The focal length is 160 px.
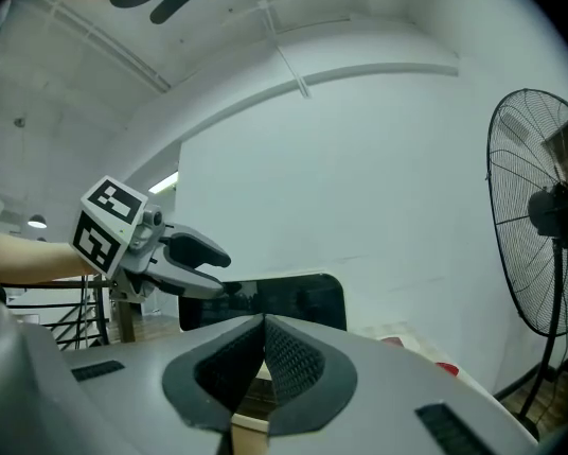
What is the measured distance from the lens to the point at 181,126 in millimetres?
1023

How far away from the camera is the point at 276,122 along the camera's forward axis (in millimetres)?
801

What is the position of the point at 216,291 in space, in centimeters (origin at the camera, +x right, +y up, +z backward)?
(-7.3, -7.0, -15.7)

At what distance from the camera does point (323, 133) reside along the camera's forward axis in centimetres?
70.9

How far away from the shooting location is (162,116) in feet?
3.96

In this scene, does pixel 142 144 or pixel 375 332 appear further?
pixel 142 144

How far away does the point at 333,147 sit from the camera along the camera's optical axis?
0.68 m

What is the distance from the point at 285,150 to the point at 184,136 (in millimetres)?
867

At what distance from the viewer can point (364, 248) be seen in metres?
0.57

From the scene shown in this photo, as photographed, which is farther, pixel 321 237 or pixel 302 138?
pixel 302 138

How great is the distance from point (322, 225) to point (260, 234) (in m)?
0.27

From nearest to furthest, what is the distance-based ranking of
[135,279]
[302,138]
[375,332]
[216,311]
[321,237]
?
[135,279]
[216,311]
[375,332]
[321,237]
[302,138]

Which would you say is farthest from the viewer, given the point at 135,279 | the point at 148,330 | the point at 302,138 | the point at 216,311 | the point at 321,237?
the point at 148,330

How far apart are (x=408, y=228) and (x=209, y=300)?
2.223 feet

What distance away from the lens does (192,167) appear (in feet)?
3.07

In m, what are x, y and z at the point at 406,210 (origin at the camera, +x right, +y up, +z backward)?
(0.476, 0.071, -0.548)

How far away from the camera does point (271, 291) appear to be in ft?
0.54

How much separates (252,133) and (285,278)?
2.991 feet

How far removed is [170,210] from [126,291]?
3810 mm

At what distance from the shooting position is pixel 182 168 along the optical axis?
97.1 cm

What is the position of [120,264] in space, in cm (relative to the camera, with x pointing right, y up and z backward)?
(-15.0, -3.2, -10.1)

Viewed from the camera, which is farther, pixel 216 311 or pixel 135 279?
pixel 216 311

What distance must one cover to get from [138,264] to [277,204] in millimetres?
620
